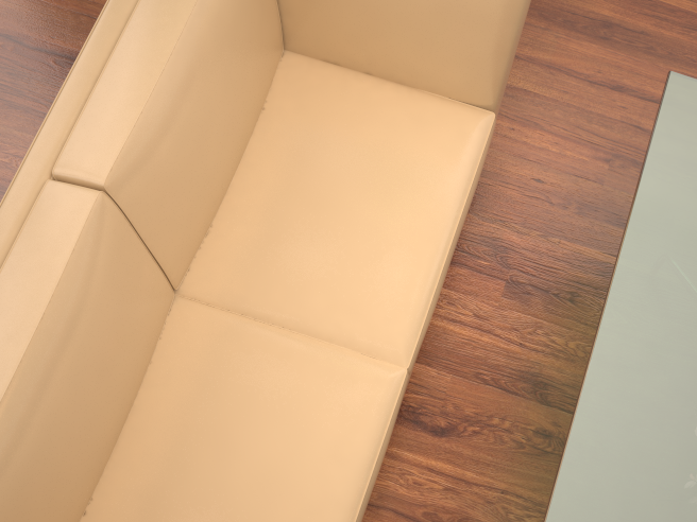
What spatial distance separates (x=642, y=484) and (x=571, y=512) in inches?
6.8

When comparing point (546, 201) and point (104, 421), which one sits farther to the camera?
point (546, 201)

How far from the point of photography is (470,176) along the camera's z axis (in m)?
2.45

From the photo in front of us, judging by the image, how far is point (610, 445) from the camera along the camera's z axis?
1982 mm

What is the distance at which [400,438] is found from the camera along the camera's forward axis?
2.55 metres

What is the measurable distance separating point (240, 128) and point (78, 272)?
666 millimetres

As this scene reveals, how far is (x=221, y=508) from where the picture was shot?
2.04m

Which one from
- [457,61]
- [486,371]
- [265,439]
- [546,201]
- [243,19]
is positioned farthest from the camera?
[546,201]

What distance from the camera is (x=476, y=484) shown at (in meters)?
2.50

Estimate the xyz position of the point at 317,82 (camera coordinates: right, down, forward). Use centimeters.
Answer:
(-8, -46, 257)

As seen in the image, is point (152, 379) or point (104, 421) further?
point (152, 379)

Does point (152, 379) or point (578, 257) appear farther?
point (578, 257)

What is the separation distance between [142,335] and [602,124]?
5.43 ft

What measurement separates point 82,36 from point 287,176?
1.06m

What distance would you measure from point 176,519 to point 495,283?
120 cm

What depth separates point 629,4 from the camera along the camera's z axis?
10.6ft

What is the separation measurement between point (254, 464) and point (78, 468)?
1.23 feet

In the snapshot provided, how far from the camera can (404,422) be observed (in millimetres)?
2574

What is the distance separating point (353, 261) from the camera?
232 centimetres

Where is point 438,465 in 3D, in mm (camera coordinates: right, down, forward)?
(244, 558, 2521)

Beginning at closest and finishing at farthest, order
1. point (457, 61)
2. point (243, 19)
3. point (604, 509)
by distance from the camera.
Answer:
1. point (604, 509)
2. point (243, 19)
3. point (457, 61)

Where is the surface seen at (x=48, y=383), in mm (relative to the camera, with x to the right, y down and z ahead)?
(-568, 234, 1808)

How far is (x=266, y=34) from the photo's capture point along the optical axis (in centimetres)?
244
